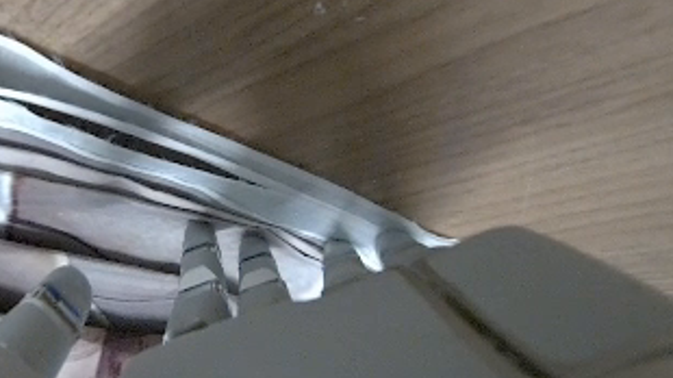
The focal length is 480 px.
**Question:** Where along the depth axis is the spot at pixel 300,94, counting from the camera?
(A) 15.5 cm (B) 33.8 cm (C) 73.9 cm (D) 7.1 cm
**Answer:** (A) 15.5 cm

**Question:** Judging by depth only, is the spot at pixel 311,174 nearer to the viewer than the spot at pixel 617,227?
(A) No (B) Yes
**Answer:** (B) Yes

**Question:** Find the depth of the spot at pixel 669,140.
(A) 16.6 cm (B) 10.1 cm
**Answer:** (A) 16.6 cm

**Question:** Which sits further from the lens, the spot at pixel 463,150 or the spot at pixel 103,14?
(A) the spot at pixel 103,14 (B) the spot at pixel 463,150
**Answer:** (B) the spot at pixel 463,150

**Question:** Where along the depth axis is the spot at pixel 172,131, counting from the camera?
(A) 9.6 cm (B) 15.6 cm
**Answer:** (B) 15.6 cm

